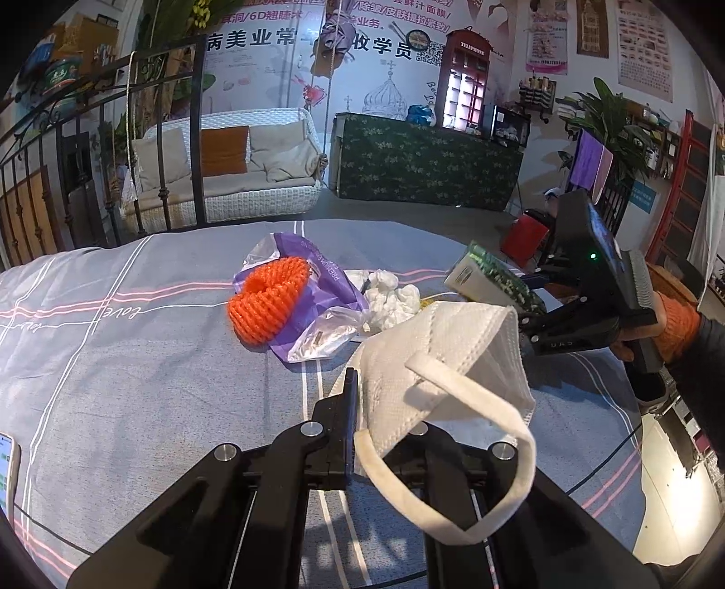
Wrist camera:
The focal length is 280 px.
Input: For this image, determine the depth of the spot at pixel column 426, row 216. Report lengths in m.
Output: The spot at pixel column 426, row 216 sits about 2.142 metres away.
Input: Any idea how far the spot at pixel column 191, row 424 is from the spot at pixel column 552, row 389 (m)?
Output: roughly 0.338 metres
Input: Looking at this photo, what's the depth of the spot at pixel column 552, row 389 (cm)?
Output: Maybe 23.2 centimetres.
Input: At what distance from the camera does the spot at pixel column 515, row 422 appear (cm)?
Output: It's roughly 5.8 centimetres from the lens.
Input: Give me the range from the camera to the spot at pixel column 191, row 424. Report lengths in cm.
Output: Its depth is about 17.5 centimetres.
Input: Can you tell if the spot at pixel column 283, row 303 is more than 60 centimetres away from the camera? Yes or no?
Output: No.
